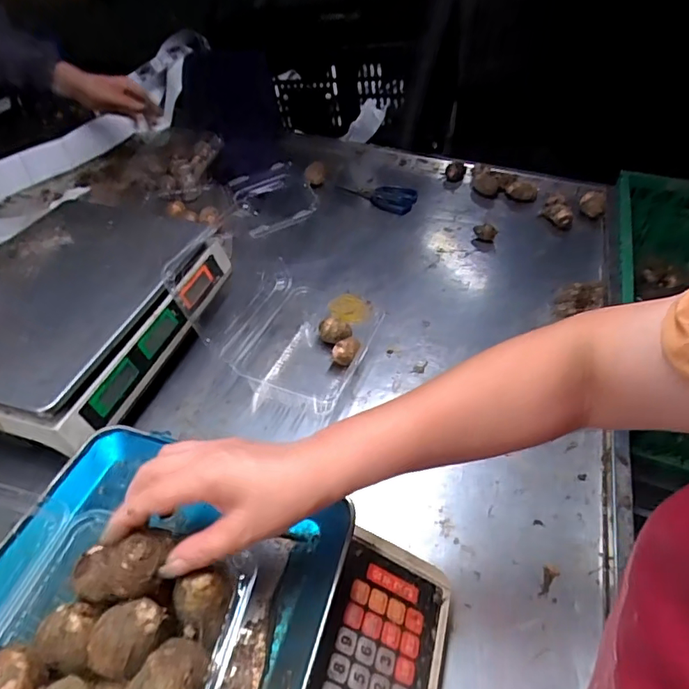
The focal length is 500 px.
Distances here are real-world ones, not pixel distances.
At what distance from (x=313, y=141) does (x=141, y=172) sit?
354 millimetres

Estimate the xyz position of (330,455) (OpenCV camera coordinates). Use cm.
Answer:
(-0.9, 7.1, 31.8)

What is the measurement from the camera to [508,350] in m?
0.353

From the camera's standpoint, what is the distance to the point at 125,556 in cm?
29.6

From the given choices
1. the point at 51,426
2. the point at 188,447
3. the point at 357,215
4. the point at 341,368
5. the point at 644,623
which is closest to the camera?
the point at 644,623

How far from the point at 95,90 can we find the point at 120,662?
0.867m

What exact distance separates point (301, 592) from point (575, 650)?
0.246 m

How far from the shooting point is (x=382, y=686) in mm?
357

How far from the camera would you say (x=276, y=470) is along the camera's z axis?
30.5cm

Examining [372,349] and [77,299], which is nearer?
[77,299]

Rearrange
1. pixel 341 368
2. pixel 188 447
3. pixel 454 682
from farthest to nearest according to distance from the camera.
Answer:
pixel 341 368 > pixel 454 682 > pixel 188 447

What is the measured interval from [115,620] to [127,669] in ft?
0.087

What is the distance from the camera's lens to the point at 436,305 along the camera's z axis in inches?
28.49

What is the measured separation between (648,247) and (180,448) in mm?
1054

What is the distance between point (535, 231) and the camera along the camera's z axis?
83.5cm

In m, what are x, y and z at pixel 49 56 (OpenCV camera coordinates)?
(-0.514, -0.502, 0.885)

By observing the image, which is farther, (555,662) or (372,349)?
(372,349)

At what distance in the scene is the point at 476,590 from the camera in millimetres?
454

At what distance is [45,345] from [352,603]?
1.295ft

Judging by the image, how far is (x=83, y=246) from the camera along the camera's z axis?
0.615 metres

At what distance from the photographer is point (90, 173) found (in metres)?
0.913

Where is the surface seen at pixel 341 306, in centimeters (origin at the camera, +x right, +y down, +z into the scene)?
(-0.4, -5.4, 70.7)

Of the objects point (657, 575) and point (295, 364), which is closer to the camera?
point (657, 575)
